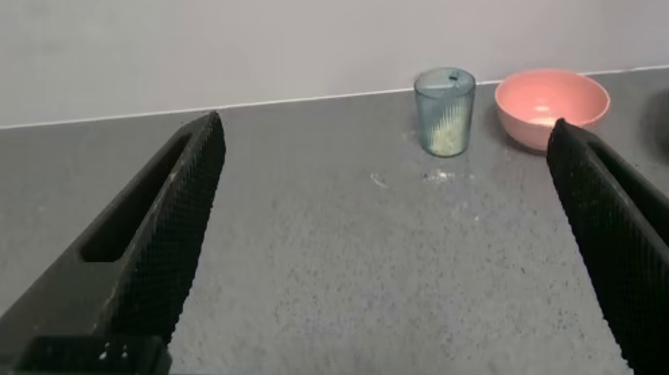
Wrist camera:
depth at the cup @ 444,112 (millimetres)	594
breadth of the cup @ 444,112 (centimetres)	7.4
